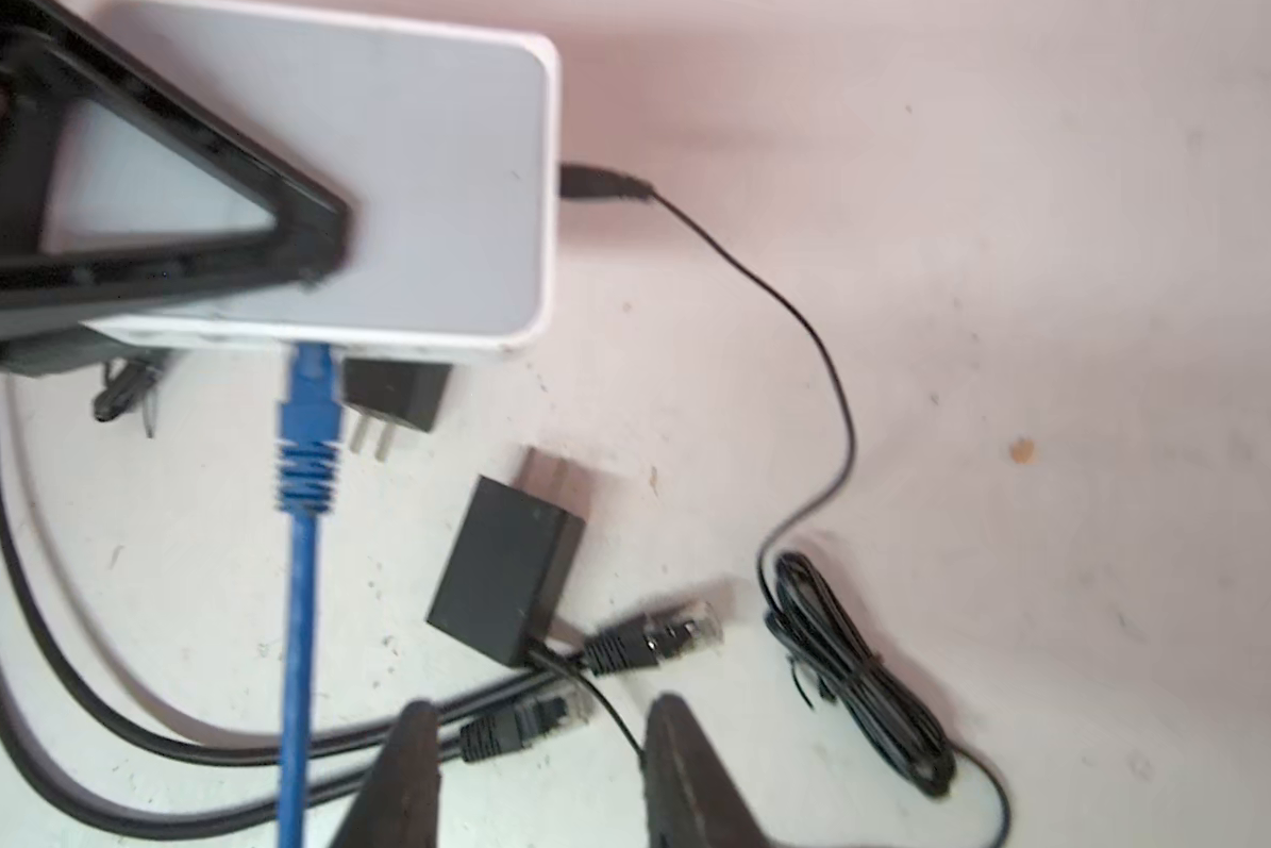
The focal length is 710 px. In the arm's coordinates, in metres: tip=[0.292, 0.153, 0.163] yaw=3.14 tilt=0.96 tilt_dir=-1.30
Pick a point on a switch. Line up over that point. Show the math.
Switch: pixel (434, 167)
Where the gripper would land: (694, 709)
Error right in the picture ≈ -0.025 m
Error up in the picture ≈ 0.102 m
Picture right, in the arm's axes = (cos(yaw), sin(yaw)) = (cos(3.14), sin(3.14)) = (-1.000, 0.002)
Picture up, in the arm's axes = (-sin(yaw), cos(yaw)) = (-0.002, -1.000)
Move = error right × picture right + error up × picture up = -0.025 × (-1.000, 0.002) + 0.102 × (-0.002, -1.000) = (0.025, -0.102) m
Goal = tip + move = (0.292, 0.153) + (0.025, -0.102) = (0.317, 0.051) m
Distance to move = √(0.025² + (-0.102)²) = 0.105 m
Lined up to begin with (within 0.02 m)? 0.105 ≥ 0.02, so no
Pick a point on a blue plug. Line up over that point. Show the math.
Blue plug: pixel (306, 422)
Where the gripper would land: (694, 709)
Error right in the picture ≈ -0.056 m
Error up in the picture ≈ 0.054 m
Picture right, in the arm's axes = (cos(yaw), sin(yaw)) = (cos(3.14), sin(3.14)) = (-1.000, 0.002)
Picture up, in the arm's axes = (-sin(yaw), cos(yaw)) = (-0.002, -1.000)
Move = error right × picture right + error up × picture up = -0.056 × (-1.000, 0.002) + 0.054 × (-0.002, -1.000) = (0.056, -0.054) m
Goal = tip + move = (0.292, 0.153) + (0.056, -0.054) = (0.348, 0.099) m
Distance to move = √(0.056² + (-0.054)²) = 0.078 m
Lined up to begin with (within 0.02 m)? 0.078 ≥ 0.02, so no
